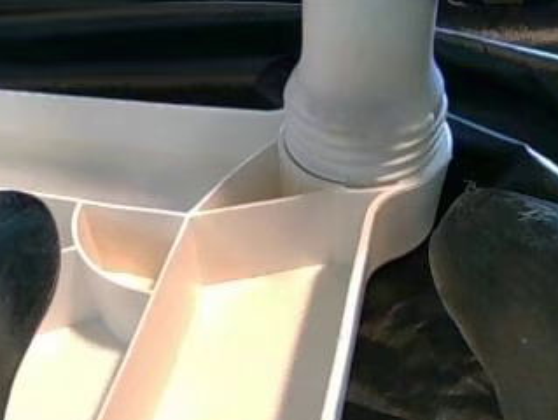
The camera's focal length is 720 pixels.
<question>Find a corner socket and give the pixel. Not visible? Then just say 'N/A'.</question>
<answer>364,140</answer>
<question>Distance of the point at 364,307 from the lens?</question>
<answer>Around 21.9 cm.</answer>
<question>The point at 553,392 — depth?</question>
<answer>Depth: 8.1 cm.</answer>
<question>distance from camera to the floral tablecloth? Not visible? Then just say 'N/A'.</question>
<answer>N/A</answer>
